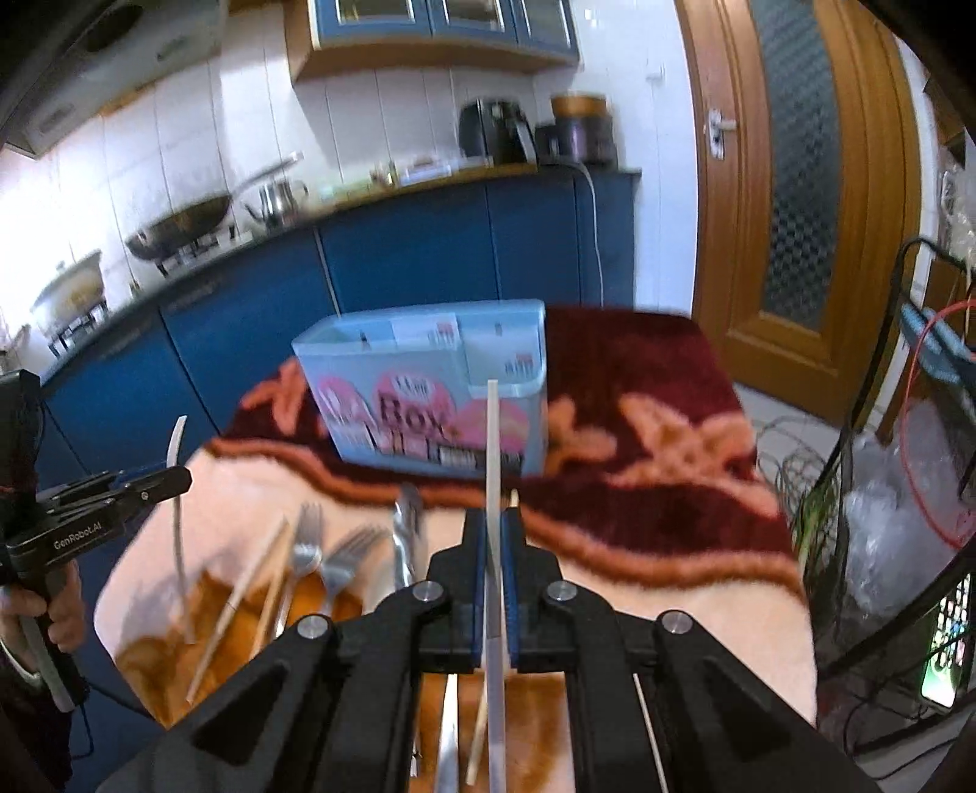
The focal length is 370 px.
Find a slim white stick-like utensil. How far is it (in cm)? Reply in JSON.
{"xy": [262, 552], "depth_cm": 23.8}
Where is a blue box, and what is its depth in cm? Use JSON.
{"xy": [398, 381], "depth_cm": 24.4}
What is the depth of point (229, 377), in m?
0.665
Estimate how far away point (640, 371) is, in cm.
35.8
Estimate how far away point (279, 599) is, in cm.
20.6
